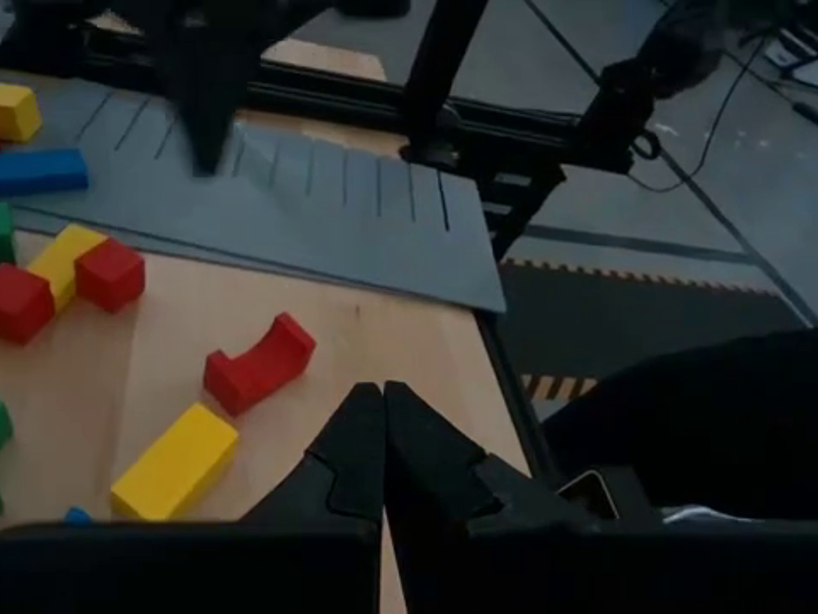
- What movement along the gripper's own three axes takes its tips to the blue block at column 19, row 173? Measure in inches. Positive means left and up and forward.
= (9.1, 0.6, 11.8)
- What movement along the gripper's own three axes takes its tips to the yellow block at column 176, row 471? Measure in inches. Use signs: + is left and up and forward.
= (3.4, -4.2, 5.0)
